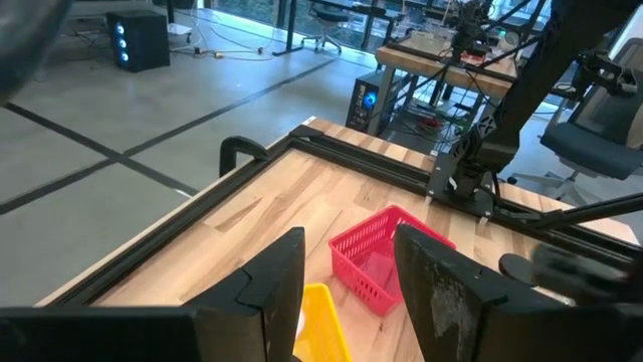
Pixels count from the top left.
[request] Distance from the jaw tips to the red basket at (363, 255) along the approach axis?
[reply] 32.5 cm
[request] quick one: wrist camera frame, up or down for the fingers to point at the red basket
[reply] Down
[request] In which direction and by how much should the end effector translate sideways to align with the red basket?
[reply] 4.8 cm right
